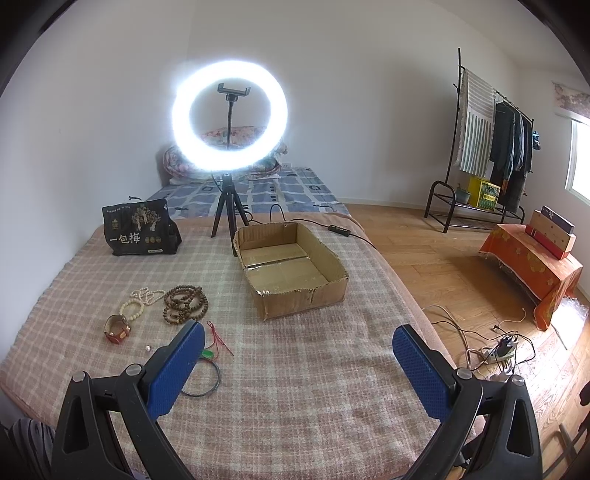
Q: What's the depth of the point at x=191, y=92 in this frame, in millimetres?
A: 350 mm
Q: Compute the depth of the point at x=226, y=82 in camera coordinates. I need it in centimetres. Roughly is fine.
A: 37 cm
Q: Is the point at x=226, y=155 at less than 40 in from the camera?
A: yes
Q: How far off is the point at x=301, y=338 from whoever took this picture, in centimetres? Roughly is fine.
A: 35 cm
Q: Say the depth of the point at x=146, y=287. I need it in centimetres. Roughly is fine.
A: 42 cm
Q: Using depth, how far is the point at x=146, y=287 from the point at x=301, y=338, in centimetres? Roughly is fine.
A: 35 cm
